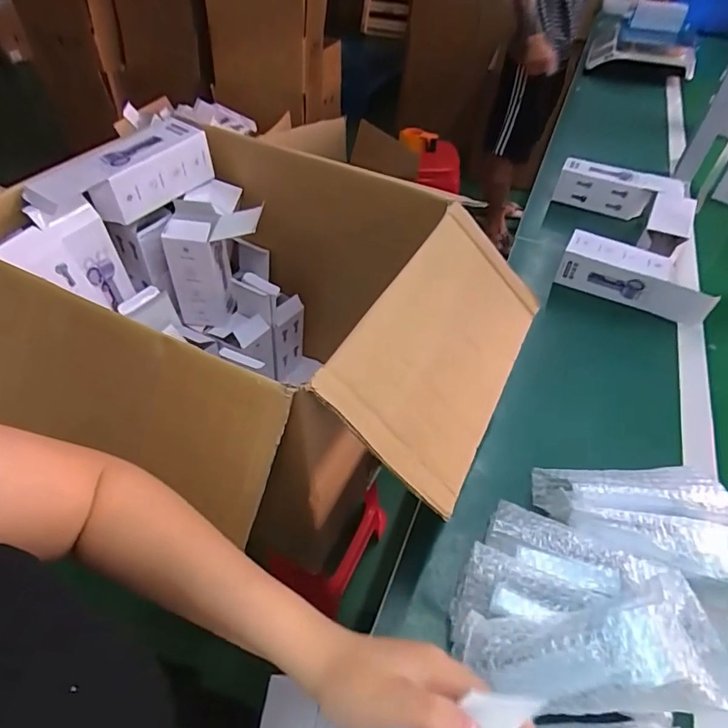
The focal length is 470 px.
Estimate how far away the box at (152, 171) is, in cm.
67.2
